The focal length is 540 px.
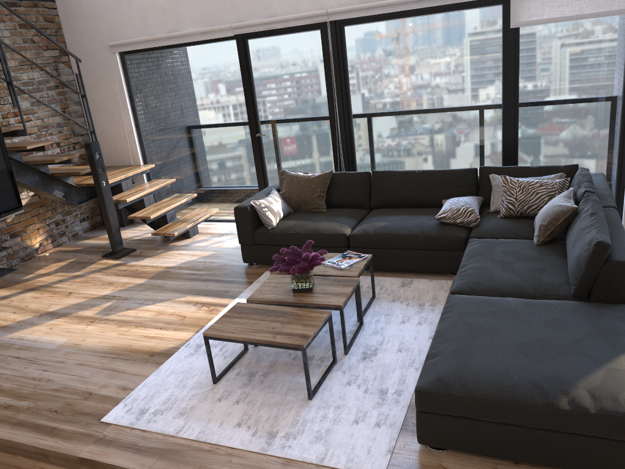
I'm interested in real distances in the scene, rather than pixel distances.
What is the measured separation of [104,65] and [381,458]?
5570 mm

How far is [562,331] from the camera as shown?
2666 millimetres

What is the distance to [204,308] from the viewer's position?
168 inches

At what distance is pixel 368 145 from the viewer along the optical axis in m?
5.53

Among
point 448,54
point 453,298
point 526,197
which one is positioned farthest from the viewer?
point 448,54

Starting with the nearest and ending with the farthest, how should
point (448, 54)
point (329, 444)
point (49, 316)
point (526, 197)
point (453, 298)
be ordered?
point (329, 444) < point (453, 298) < point (526, 197) < point (49, 316) < point (448, 54)

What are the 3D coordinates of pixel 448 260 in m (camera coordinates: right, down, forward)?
(1.07, 0.14, 4.25)

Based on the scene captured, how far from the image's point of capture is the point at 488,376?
2.40 meters

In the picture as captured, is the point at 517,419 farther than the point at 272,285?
No

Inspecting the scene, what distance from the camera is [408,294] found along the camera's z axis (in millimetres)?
4078

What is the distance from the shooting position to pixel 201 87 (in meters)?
5.98

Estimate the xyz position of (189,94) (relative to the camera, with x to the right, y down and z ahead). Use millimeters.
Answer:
(-1380, -1665, 6071)

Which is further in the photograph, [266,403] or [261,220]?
[261,220]

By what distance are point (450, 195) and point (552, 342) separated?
7.73ft

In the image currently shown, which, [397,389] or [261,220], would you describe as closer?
[397,389]

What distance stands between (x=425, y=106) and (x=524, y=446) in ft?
11.8

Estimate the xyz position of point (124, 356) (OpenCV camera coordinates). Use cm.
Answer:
(-128, 78, 370)

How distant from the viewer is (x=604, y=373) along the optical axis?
231cm

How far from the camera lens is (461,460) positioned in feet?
8.04

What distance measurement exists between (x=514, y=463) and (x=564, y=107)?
136 inches

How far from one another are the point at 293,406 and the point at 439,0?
12.1ft

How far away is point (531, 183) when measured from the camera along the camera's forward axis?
4234mm

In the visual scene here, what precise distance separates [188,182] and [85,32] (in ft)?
6.72
